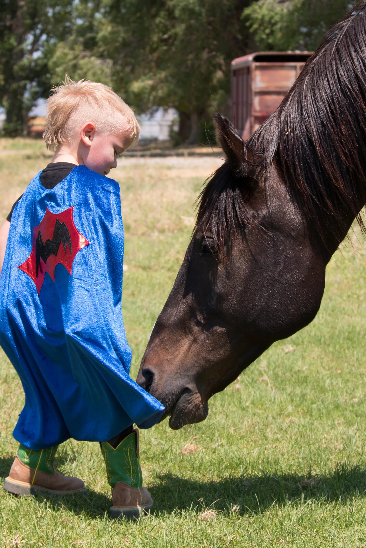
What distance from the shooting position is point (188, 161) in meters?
19.4

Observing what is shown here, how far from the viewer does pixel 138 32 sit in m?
24.4

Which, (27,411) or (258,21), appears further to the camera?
(258,21)

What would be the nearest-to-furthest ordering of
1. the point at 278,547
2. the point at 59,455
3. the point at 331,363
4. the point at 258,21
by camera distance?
the point at 278,547, the point at 59,455, the point at 331,363, the point at 258,21

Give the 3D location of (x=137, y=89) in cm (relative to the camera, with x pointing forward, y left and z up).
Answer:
(2327, 186, 755)

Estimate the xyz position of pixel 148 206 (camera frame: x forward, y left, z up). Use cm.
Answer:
(988, 60, 117)

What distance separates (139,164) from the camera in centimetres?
1788

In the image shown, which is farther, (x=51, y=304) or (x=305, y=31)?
(x=305, y=31)

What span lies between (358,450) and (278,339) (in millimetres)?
1279

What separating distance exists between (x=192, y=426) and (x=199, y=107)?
1018 inches

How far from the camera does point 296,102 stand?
228 centimetres

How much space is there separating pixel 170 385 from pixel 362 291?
4.69 meters

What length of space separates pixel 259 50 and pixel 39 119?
33.1 metres

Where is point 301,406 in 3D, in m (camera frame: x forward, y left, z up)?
(3.89, -0.82, -0.91)

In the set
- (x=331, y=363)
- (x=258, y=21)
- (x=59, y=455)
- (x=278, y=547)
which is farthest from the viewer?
(x=258, y=21)

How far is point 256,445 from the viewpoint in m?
3.36

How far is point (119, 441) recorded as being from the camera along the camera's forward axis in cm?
250

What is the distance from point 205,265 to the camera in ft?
7.63

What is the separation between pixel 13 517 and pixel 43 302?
966 millimetres

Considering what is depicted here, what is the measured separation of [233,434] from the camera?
3477mm

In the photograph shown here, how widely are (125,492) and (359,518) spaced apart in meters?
1.05

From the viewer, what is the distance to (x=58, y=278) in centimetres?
243

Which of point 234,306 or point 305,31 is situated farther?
point 305,31
